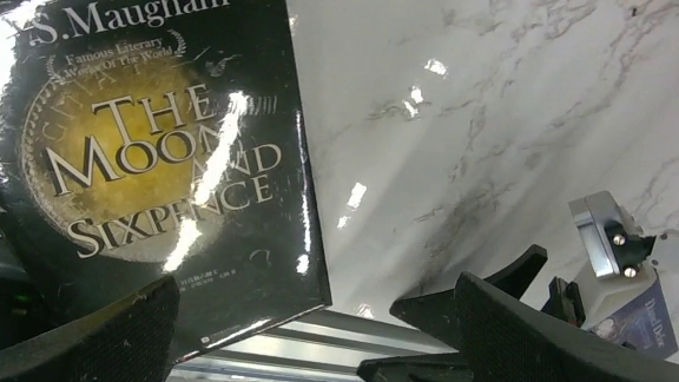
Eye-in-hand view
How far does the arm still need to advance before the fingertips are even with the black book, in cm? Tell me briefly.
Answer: About 8.2 centimetres along the axis.
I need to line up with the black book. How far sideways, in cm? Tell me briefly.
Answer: 8.5 centimetres to the left, more or less.
